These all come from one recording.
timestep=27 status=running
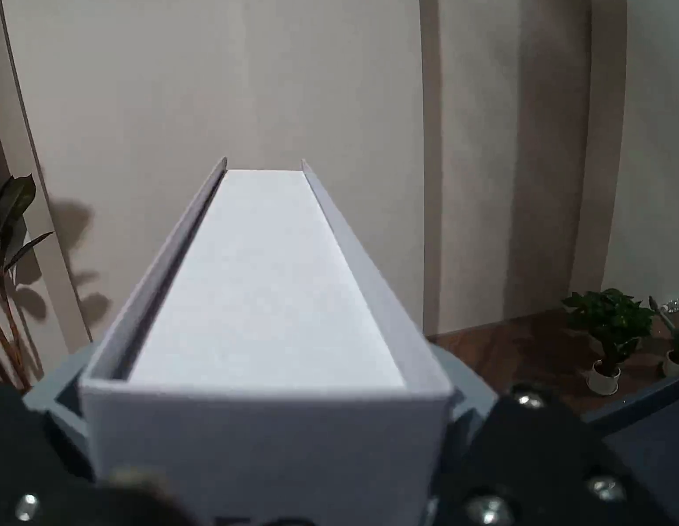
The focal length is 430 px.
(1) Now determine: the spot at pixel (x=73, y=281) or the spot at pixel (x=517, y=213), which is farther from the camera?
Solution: The more distant is the spot at pixel (x=517, y=213).
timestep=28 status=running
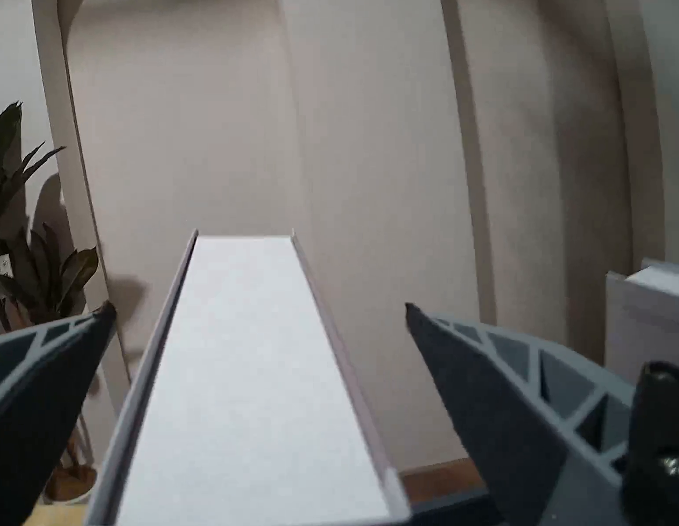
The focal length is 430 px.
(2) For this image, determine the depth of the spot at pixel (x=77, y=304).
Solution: Estimated at 1.30 m.
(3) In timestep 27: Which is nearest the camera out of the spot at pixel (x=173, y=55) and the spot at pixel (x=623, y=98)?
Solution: The spot at pixel (x=173, y=55) is nearer.
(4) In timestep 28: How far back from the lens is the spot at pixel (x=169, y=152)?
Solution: About 1.41 m from the camera.
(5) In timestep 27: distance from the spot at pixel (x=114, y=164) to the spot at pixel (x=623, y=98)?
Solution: The distance is about 1.82 m.
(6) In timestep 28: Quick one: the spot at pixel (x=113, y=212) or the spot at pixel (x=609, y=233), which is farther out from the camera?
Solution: The spot at pixel (x=609, y=233) is farther.
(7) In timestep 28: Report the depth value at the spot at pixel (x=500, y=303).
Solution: Roughly 1.74 m from the viewpoint.
